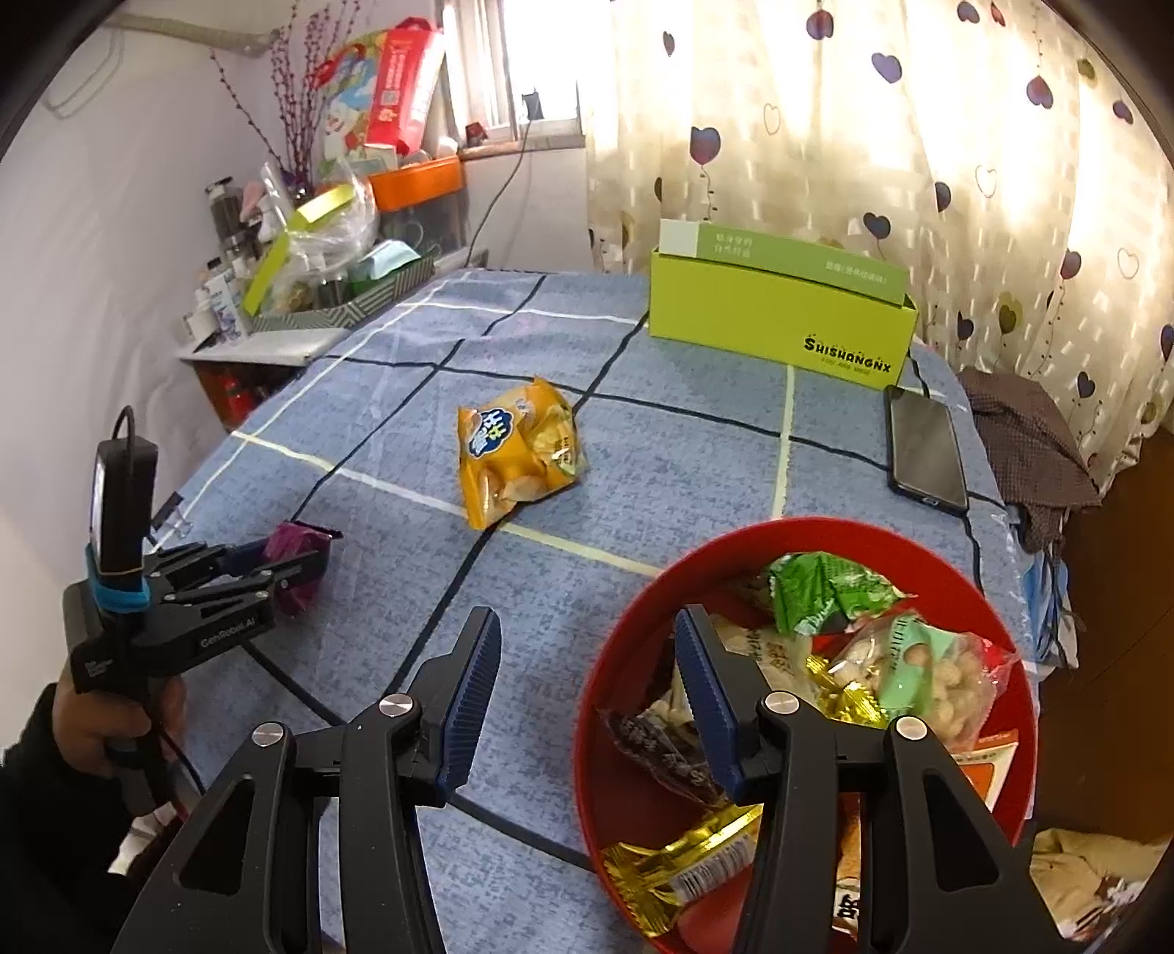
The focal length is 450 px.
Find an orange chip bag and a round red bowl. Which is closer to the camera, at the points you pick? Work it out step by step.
Orange chip bag: at (519, 442), depth ≈ 27.1 cm
Round red bowl: at (621, 803), depth ≈ 16.0 cm
Depths: 16.0 < 27.1
Closer: round red bowl
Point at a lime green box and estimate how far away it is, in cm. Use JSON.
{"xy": [743, 310], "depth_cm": 39.3}
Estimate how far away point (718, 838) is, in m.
0.11
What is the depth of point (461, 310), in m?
0.54
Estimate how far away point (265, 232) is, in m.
0.73
